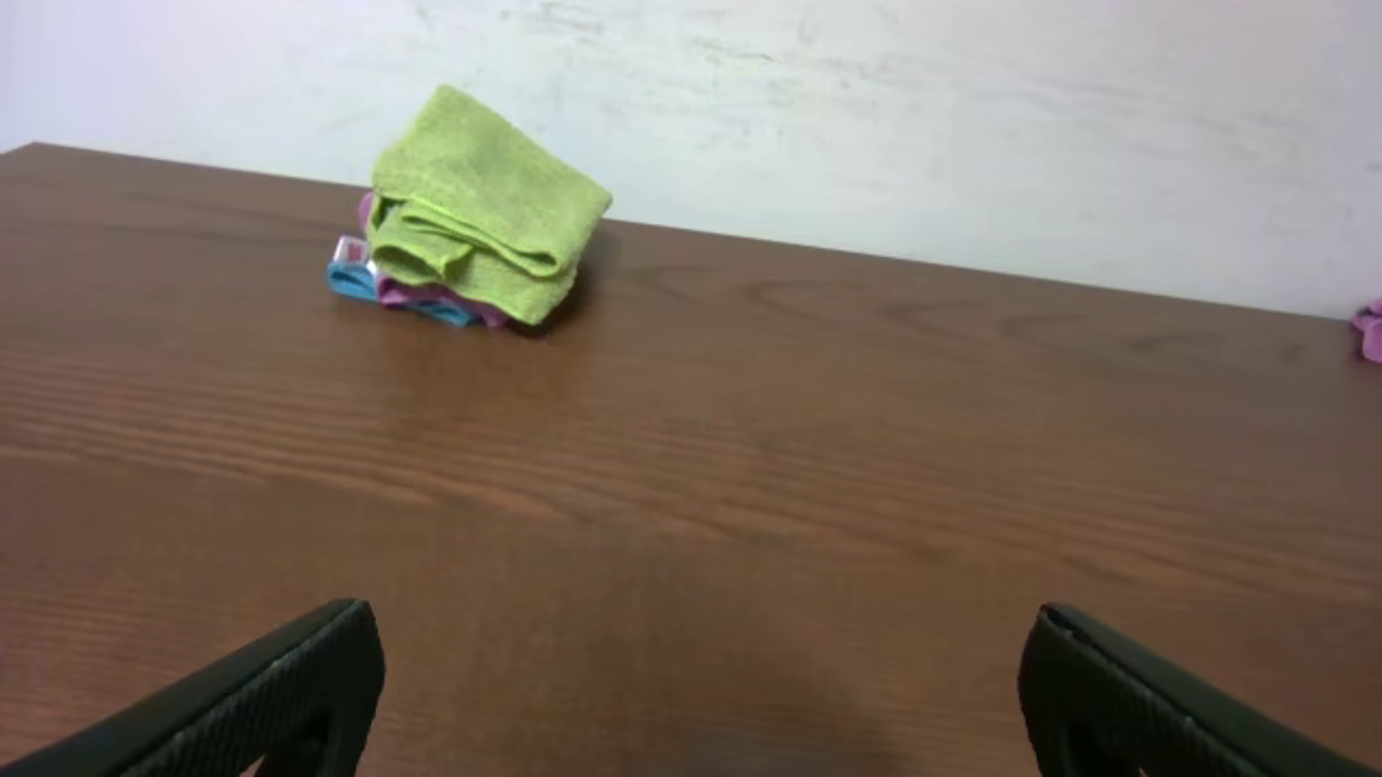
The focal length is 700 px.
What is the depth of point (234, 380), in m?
0.371
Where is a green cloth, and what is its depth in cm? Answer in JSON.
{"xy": [486, 214], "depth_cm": 40.6}
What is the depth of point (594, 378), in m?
0.416
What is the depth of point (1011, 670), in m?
0.287
